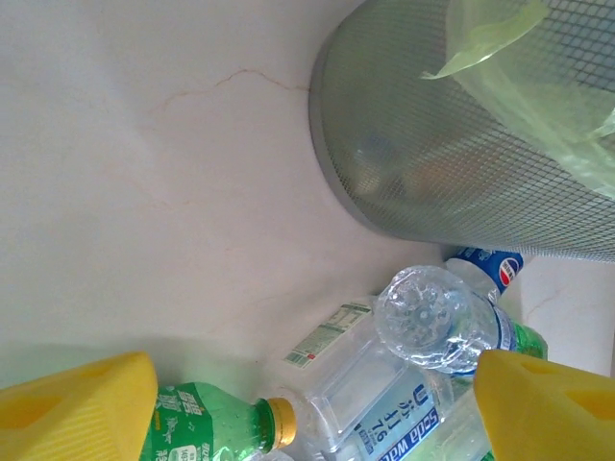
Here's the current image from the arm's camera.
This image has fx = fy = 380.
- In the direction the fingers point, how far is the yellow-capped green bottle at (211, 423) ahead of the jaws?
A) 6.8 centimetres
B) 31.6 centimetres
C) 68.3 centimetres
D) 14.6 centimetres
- A) 6.8 centimetres
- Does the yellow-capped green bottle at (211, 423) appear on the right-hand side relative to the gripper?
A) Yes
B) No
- B) No
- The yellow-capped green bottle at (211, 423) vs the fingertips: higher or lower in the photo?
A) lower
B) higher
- A) lower
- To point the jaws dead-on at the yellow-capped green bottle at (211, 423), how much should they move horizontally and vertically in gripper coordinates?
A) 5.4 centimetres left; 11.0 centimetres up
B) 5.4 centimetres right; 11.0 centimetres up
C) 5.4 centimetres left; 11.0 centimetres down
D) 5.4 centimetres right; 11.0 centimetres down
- C) 5.4 centimetres left; 11.0 centimetres down
